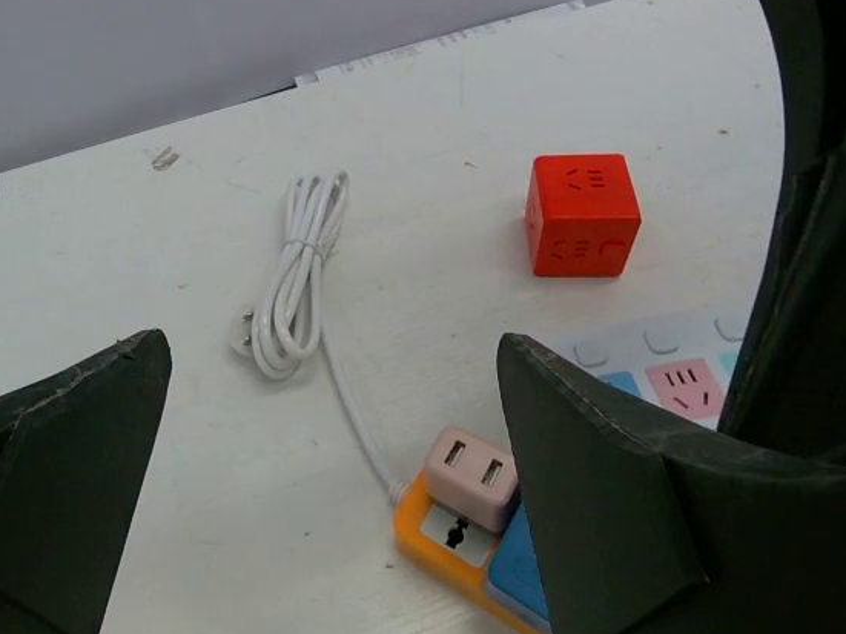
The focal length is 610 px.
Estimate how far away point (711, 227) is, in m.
0.43
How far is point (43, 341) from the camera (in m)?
0.43
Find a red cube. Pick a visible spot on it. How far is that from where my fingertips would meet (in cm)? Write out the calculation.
Where the fingertips would meet: pixel (330, 346), depth ≈ 14.9 cm
Red cube: pixel (584, 211), depth ≈ 37.0 cm
Ahead = object depth − fingertip depth = 37.0 − 14.9 = 22.1 cm
Right of the fingertips ≈ 14.8 cm
Down from the fingertips ≈ -5.9 cm
Total distance = √(ahead² + right² + down²) = √(22.1² + 14.8² + (-5.9)²) = 27.2 cm
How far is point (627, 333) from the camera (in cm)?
34.7
